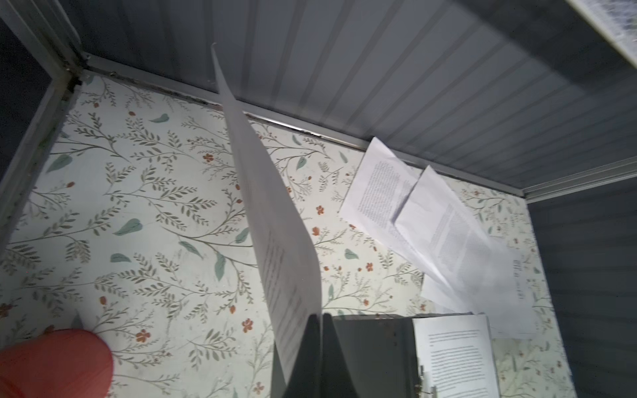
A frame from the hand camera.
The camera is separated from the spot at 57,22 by 30.7 centimetres.
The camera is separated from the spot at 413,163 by 57.5 centimetres.
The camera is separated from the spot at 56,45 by 31.9 centimetres.
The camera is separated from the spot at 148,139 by 34.8 centimetres.
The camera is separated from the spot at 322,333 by 8.0 centimetres.
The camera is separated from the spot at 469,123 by 48.0 centimetres.
